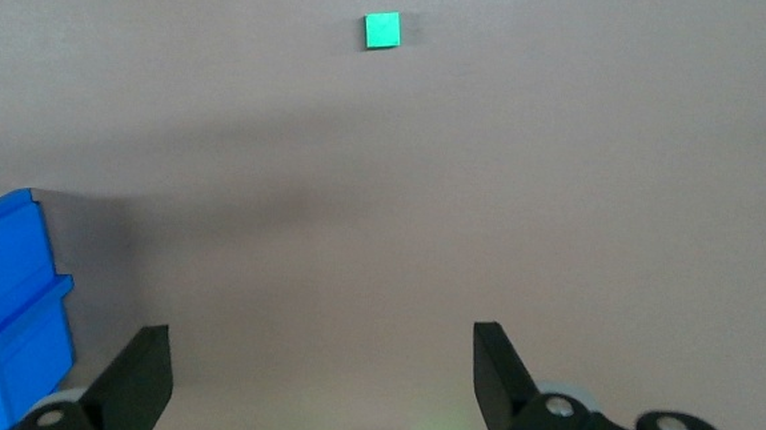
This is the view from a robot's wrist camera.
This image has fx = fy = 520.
The Euclidean distance from the gripper fingertips to the green cube is forty-three centimetres.
